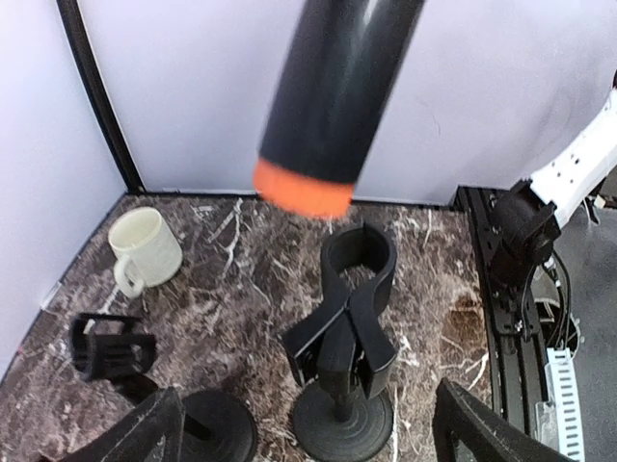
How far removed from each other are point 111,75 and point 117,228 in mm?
346

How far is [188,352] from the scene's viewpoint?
0.396 m

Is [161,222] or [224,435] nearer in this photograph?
[224,435]

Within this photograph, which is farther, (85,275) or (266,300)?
(85,275)

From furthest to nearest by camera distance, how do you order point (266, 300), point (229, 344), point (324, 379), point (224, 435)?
point (266, 300)
point (229, 344)
point (224, 435)
point (324, 379)

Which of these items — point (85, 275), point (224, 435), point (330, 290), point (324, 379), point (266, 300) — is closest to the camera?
point (324, 379)

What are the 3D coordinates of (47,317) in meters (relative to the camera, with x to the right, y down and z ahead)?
(-0.441, 0.148, 0.447)

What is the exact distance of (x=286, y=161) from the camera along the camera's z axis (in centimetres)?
8.6

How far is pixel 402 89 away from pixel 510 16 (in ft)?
0.720

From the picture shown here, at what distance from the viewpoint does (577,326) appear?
1.103 feet

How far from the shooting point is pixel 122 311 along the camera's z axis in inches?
17.72

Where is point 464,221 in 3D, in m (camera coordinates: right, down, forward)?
(0.277, -0.018, 0.514)

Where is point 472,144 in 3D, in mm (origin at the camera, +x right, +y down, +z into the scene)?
(305, -155, 517)

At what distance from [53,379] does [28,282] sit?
20.4 cm

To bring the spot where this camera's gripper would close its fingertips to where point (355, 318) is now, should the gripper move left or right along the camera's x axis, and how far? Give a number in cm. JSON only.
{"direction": "right", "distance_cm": 2.3}

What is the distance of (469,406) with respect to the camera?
7.3cm

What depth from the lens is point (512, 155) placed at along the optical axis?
51.0cm

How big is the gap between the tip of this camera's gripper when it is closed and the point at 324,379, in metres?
0.053

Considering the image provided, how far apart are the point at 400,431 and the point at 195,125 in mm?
617

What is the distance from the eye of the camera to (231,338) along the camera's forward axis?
0.407m

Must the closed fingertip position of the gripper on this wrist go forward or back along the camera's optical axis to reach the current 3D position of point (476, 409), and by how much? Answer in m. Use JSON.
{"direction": "back", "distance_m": 0.022}

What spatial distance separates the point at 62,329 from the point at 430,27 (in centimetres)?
74.5

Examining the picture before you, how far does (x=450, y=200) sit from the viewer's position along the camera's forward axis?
1.996ft

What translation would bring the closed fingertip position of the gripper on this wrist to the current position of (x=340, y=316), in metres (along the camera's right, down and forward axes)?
(0.017, -0.014, 0.062)

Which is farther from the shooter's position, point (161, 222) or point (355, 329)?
point (161, 222)

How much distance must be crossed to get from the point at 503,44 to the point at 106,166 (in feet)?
2.650

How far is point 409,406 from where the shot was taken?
32.0cm
